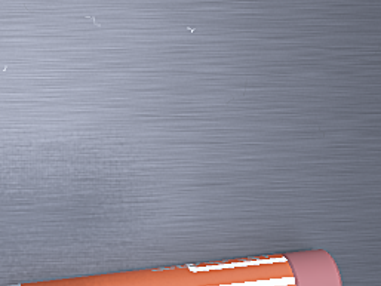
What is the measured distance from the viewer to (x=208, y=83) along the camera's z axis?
23.3 centimetres

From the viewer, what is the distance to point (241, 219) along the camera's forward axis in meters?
0.237

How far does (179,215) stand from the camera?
0.232m

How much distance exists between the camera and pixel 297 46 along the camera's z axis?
0.786 ft

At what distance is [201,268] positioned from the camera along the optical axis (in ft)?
0.725

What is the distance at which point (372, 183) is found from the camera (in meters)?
0.248

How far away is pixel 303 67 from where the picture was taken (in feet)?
0.789
